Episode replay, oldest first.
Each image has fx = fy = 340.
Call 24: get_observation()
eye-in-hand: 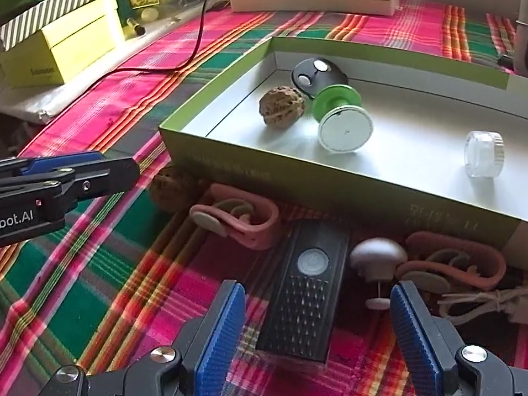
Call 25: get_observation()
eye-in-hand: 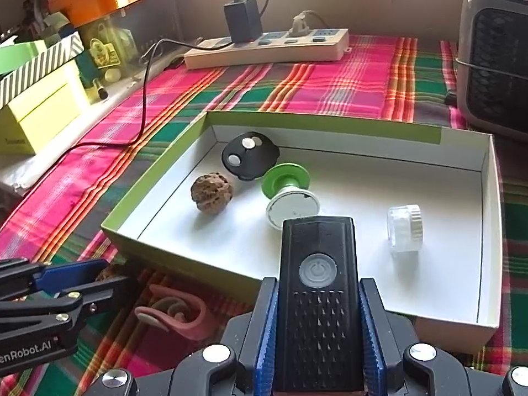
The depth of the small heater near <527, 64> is 21.0cm.
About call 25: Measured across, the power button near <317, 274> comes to 1.3cm.
